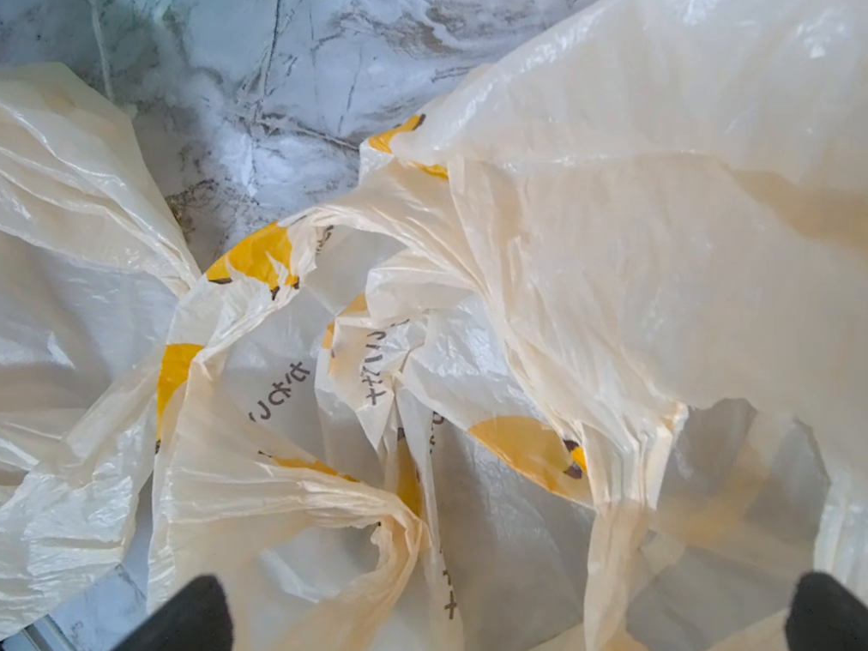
In the end effector frame, the vertical misalignment between the approach axis and the knotted cream plastic bag @ column 619, row 256 is 2.6 cm up.
The lateral correction needed for the knotted cream plastic bag @ column 619, row 256 is to the right.
The approach-axis offset between the TCP and the knotted cream plastic bag @ column 619, row 256 is 7.2 cm.
